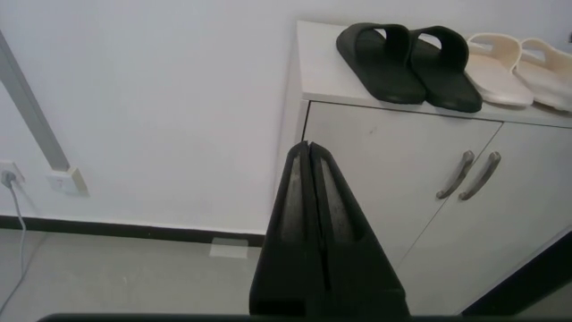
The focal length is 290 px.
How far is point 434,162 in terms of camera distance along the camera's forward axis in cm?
39.7

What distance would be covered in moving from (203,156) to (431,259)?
57.1 centimetres

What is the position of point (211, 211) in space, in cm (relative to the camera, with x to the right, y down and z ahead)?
(-22.5, 14.2, 89.9)

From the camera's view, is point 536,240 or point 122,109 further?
point 122,109

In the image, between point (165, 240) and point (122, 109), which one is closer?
point (122, 109)

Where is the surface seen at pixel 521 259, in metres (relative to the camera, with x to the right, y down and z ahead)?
(0.480, 0.190, 0.580)

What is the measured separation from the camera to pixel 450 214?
1.572 feet

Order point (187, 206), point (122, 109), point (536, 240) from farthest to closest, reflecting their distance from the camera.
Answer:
point (187, 206) → point (122, 109) → point (536, 240)

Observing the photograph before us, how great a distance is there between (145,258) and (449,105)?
3.105ft

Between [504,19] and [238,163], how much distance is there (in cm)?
65.0

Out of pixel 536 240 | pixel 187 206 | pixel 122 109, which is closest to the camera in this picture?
pixel 536 240

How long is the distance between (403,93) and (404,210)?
22.0 cm

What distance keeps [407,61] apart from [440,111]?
9.3 cm

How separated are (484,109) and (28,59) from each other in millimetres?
807

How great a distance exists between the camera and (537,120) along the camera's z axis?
1.181 feet

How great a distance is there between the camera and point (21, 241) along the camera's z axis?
91.2cm

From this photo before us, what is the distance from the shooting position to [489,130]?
366 mm

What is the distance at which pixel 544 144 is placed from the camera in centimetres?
38.5

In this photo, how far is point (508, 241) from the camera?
537 millimetres

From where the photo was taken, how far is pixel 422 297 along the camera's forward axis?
705mm

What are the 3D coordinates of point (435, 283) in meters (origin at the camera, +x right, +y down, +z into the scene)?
(0.342, 0.265, 0.650)

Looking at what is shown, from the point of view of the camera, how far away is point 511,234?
524 mm

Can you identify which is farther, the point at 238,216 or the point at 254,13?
the point at 238,216
